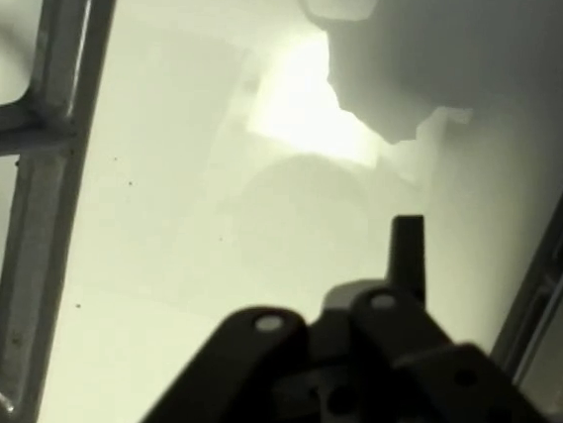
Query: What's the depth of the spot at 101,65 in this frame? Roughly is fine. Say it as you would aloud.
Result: Nine inches
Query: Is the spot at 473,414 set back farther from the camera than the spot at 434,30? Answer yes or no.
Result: No
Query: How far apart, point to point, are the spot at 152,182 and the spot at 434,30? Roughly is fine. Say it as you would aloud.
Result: Four inches
